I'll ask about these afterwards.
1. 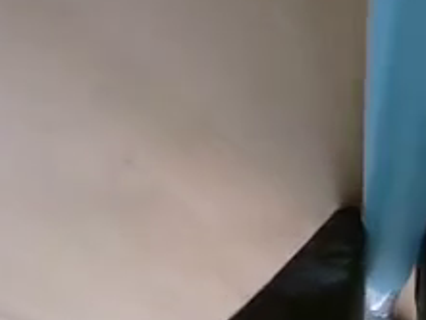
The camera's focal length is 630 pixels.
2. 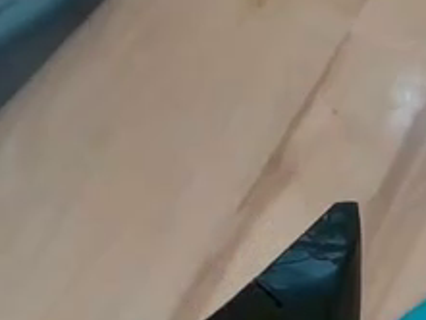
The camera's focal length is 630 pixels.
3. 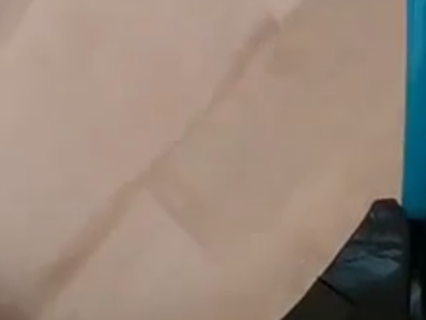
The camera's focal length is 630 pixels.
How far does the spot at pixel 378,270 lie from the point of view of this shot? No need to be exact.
The camera is separated from the spot at pixel 378,270 by 7 centimetres.
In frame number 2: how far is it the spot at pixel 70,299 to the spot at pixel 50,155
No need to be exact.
The straight-line distance between the spot at pixel 70,299 and the spot at pixel 50,155 is 7 centimetres.
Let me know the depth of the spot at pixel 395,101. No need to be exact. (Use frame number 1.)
From the look of it, the spot at pixel 395,101 is 8 centimetres from the camera.
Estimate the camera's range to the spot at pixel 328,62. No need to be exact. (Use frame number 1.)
Looking through the camera, the spot at pixel 328,62 is about 8 centimetres away.
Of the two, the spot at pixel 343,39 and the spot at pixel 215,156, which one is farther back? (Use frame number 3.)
Of the spot at pixel 343,39 and the spot at pixel 215,156, the one sitting further away is the spot at pixel 215,156.
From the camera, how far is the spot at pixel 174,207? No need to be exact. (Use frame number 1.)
The distance from the camera to the spot at pixel 174,207 is 11 centimetres.
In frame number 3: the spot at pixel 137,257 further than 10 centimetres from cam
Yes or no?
yes
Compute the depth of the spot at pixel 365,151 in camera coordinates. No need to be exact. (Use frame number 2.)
The estimated depth of the spot at pixel 365,151 from the camera is 26 centimetres.
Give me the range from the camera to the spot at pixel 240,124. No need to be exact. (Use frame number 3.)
The camera sees the spot at pixel 240,124 at a depth of 25 centimetres.
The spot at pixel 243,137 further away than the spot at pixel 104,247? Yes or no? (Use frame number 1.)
no
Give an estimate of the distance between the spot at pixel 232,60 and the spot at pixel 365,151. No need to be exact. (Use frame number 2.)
The Euclidean distance from the spot at pixel 232,60 to the spot at pixel 365,151 measures 8 centimetres.
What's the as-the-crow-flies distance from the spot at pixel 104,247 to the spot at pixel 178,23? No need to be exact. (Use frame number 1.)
The distance of the spot at pixel 104,247 from the spot at pixel 178,23 is about 6 centimetres.
